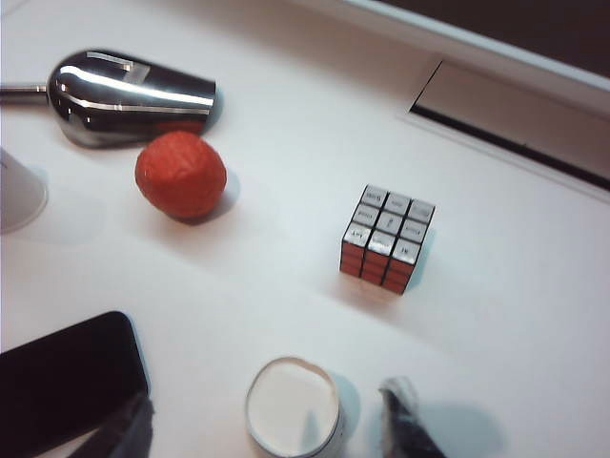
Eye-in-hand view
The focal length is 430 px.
The cube is roughly 57 millimeters across.
Measured from the camera, the cube is 328 millimeters away.
Measured in 3D, the distance from the cube at [384, 236] to the phone at [69, 379] is 258 millimeters.
